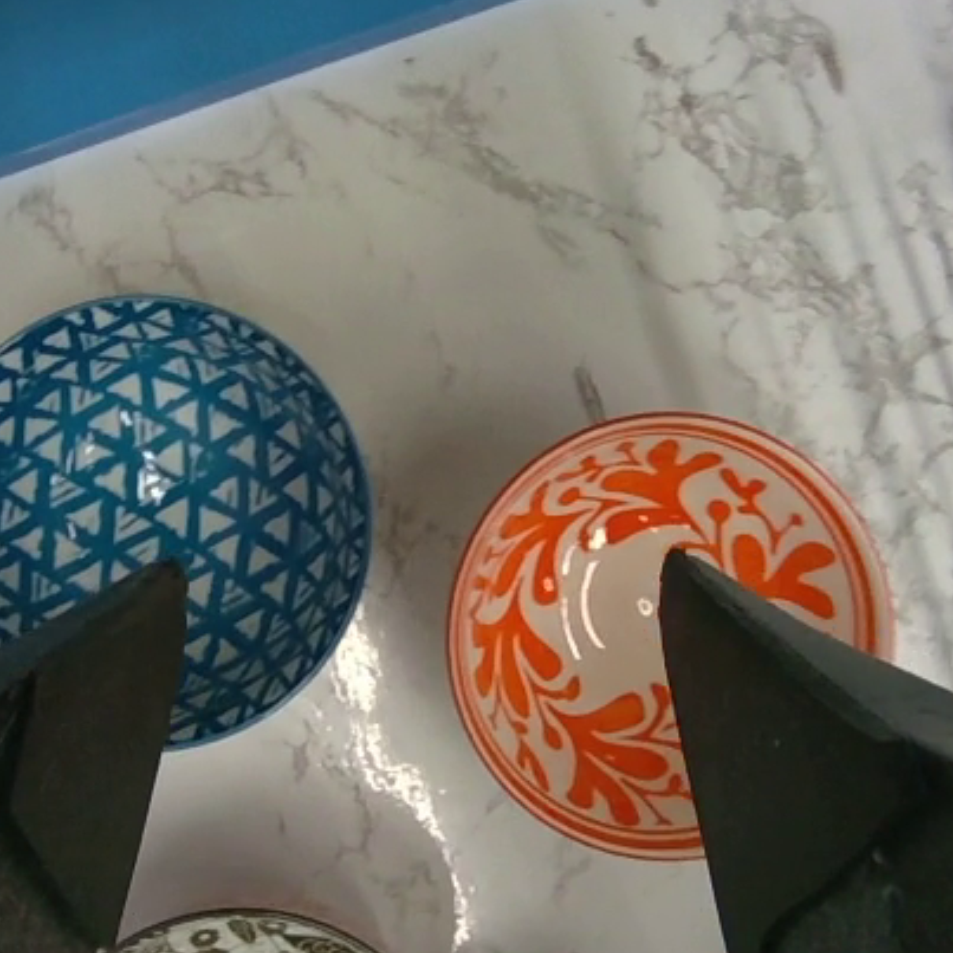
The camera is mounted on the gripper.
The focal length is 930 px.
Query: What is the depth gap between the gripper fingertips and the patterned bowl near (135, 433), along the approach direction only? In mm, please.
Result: 104 millimetres
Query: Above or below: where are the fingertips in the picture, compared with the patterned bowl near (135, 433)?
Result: below
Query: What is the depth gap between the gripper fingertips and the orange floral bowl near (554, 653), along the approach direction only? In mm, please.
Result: 52 millimetres
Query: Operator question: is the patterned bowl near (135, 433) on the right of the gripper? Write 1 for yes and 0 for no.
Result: 0
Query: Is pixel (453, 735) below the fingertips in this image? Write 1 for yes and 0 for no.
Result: 1
